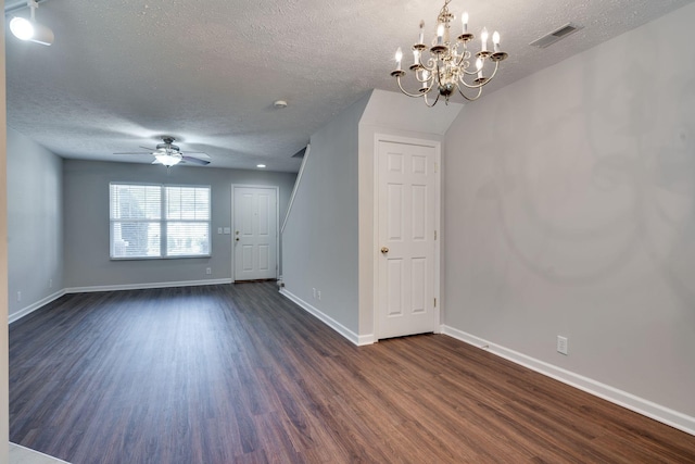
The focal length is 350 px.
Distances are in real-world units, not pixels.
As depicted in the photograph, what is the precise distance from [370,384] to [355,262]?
1289 millimetres

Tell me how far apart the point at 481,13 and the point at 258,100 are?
2.23 meters

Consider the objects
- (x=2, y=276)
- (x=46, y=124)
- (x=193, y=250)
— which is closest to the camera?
(x=2, y=276)

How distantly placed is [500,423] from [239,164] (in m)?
6.37

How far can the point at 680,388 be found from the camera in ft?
6.92

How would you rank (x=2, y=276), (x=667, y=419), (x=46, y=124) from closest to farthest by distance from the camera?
(x=2, y=276) < (x=667, y=419) < (x=46, y=124)

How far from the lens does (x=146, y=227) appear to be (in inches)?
273

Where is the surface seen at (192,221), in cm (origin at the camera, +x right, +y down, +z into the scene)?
(-323, -23, 729)

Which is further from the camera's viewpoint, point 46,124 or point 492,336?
point 46,124

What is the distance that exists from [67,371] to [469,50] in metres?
4.15

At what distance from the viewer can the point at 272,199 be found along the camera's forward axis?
803cm

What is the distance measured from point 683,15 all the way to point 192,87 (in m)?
3.61

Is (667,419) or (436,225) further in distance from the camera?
(436,225)

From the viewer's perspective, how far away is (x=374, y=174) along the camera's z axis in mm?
3648

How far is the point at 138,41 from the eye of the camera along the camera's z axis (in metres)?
2.39

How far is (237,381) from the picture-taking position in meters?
2.77

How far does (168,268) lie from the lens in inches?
280

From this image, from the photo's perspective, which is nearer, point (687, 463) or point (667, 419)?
point (687, 463)

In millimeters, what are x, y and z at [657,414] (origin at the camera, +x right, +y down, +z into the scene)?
(1948, 1147, 2191)

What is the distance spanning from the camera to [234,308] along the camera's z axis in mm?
5277

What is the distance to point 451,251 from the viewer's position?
3893mm

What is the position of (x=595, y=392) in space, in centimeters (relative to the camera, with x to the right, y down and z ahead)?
(179, 116, 251)

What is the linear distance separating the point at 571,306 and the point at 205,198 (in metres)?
6.80
